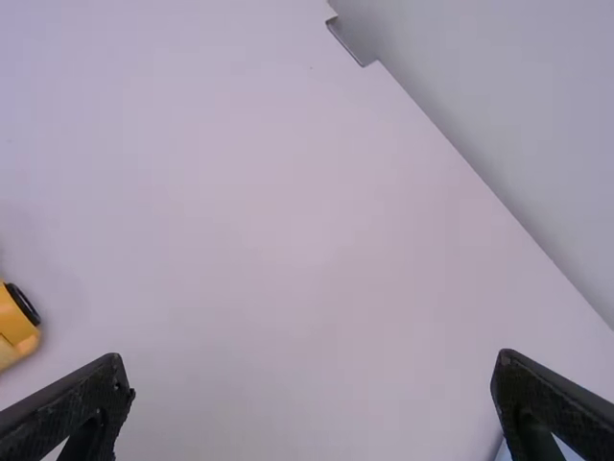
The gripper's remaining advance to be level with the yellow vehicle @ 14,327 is 0.07 m.
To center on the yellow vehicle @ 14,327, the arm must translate left.
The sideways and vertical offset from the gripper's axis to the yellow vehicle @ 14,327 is 0.14 m left and 0.05 m down.
